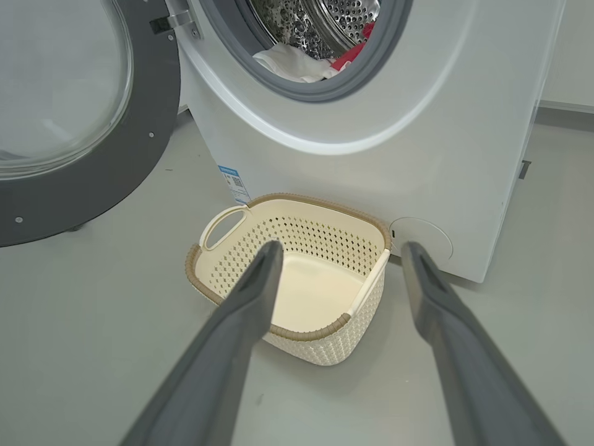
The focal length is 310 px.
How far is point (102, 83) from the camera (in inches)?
18.42

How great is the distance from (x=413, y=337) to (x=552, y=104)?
0.789 metres

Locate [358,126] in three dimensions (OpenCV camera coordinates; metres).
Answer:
(0.092, -0.144, 0.463)

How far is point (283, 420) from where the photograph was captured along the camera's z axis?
434 mm

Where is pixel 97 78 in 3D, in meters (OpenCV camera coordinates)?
(-0.275, -0.199, 0.462)

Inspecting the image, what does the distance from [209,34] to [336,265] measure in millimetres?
454

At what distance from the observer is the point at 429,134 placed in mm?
388

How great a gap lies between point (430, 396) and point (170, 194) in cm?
88.1

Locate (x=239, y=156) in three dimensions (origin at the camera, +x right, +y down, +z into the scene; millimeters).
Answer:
(-115, -136, 655)

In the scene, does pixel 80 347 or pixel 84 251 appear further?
pixel 84 251

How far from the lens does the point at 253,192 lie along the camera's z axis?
719 mm

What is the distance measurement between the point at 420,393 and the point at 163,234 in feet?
2.350

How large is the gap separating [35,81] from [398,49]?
18.03 inches

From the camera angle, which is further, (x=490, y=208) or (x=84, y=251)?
(x=84, y=251)

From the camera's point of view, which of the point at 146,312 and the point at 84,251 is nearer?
the point at 146,312

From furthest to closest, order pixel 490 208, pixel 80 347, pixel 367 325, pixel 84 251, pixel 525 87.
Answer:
pixel 84 251 > pixel 80 347 > pixel 367 325 > pixel 490 208 > pixel 525 87

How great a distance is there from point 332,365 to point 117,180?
0.454 metres

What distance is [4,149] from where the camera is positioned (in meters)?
0.423

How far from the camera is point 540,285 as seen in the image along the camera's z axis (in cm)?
49.5

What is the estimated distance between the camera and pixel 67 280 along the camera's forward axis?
781 mm

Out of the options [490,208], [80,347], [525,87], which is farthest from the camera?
[80,347]

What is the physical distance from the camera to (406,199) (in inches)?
18.80

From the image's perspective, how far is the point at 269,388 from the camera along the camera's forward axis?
18.76 inches
